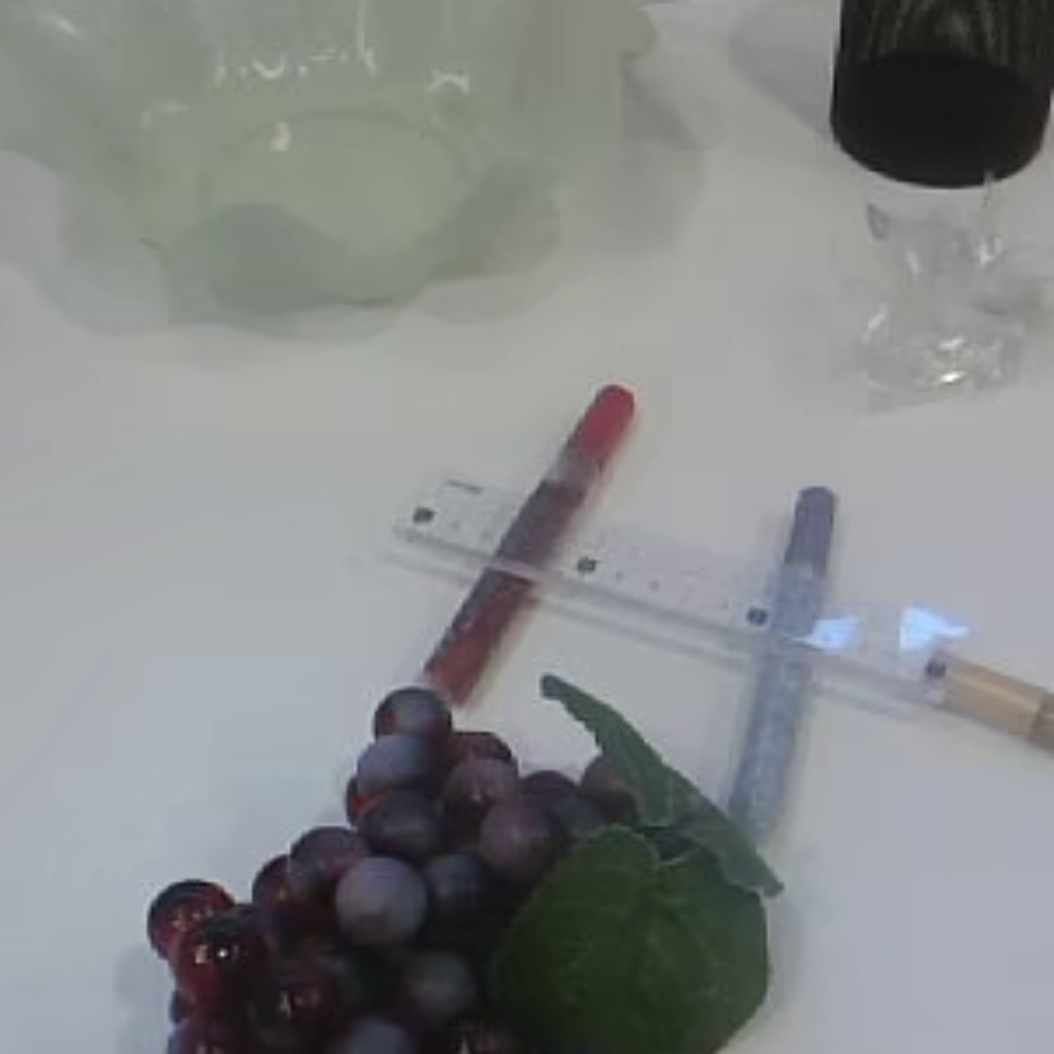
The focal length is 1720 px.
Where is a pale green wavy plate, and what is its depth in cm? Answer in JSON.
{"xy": [306, 127], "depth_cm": 62.6}
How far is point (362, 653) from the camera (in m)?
0.47
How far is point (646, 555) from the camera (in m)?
0.49
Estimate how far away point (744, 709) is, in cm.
45.7
